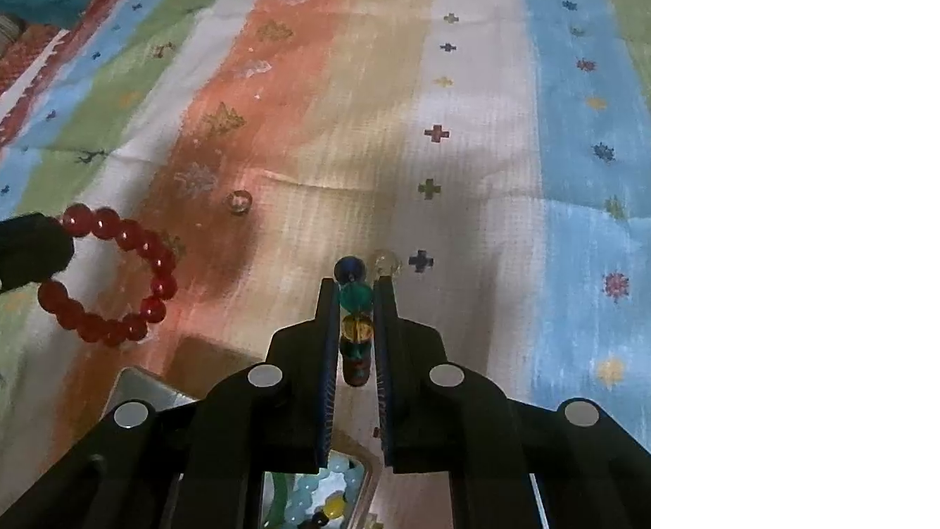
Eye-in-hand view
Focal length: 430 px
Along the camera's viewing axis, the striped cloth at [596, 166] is 280mm out.
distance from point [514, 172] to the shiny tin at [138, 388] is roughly 287mm
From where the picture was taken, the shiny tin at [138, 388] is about 218mm away.
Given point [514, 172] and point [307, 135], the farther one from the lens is point [307, 135].
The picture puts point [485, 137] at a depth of 311mm.
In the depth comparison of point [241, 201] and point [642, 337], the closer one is point [642, 337].
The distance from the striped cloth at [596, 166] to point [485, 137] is 93mm.
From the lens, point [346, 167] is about 325mm away.
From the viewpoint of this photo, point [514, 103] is 320mm away.
